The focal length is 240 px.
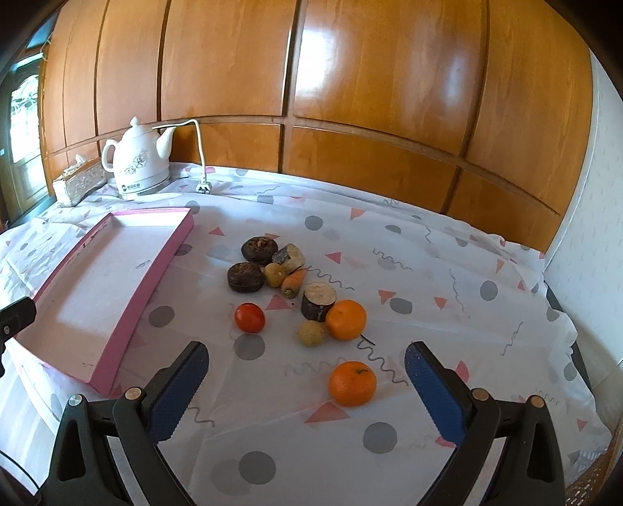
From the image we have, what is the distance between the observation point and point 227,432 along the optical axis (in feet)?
0.49

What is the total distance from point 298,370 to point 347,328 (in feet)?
0.20

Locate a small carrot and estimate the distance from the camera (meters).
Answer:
[293, 280], 0.277 meters

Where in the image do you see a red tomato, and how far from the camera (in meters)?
[249, 317], 0.225 meters

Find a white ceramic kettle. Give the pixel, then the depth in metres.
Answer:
(138, 160), 0.406 metres

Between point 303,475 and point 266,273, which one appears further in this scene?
point 266,273

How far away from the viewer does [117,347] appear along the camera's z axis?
0.539 feet

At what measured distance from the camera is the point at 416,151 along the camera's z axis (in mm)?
421

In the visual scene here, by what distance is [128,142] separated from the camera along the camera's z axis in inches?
15.06

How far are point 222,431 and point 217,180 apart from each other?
1.737ft

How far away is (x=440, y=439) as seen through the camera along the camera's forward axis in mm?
156

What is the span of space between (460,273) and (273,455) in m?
0.35

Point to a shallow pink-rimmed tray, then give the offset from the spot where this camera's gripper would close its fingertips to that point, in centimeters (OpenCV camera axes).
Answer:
(171, 249), offset (-18.5, -6.6, 16.0)

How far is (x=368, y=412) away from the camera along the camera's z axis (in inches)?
7.06

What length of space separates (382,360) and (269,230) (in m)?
0.26

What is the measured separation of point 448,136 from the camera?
1.241 feet

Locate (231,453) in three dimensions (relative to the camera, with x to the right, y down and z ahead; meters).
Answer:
(-0.057, 0.139, 0.138)

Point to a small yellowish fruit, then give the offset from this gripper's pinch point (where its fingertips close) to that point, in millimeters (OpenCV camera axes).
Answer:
(312, 332), offset (4, 22, 94)

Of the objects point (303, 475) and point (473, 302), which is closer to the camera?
point (303, 475)

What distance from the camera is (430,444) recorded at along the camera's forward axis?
0.501 feet

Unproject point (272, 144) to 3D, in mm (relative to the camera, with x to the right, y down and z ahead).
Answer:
(-77, -289, 489)

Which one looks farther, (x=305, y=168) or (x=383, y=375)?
(x=305, y=168)
